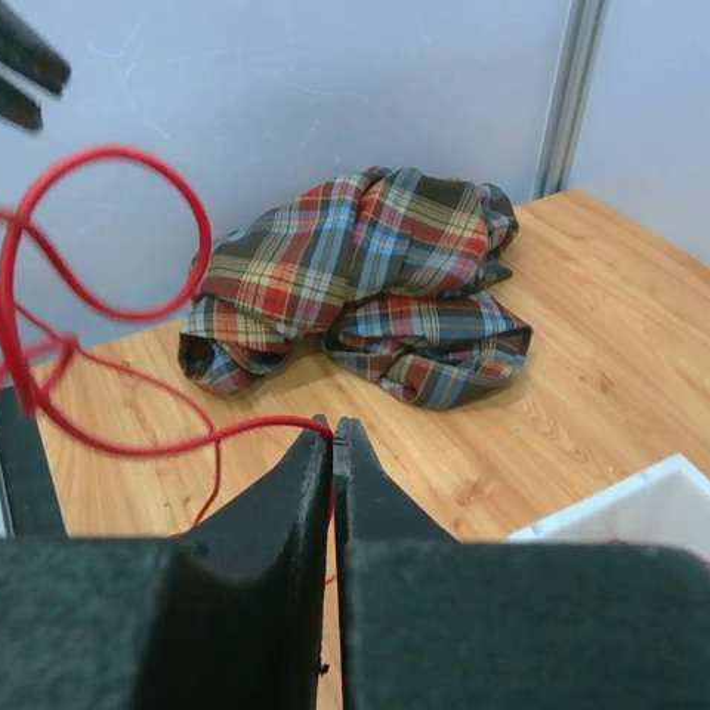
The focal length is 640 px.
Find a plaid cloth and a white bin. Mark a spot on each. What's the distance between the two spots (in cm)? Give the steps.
Plaid cloth: pixel (361, 265), depth ≈ 54.8 cm
White bin: pixel (661, 509), depth ≈ 43.4 cm
Difference in the image plane ≈ 27.6 cm
Depth difference = 54.8 − 43.4 = 11.4 cm
Straight-line distance = √(difference in the image plane² + depth difference²) = √(27.6² + 11.4²) = 29.9 cm
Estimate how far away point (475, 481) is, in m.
0.505
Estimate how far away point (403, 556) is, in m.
0.033
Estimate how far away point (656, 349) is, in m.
0.617
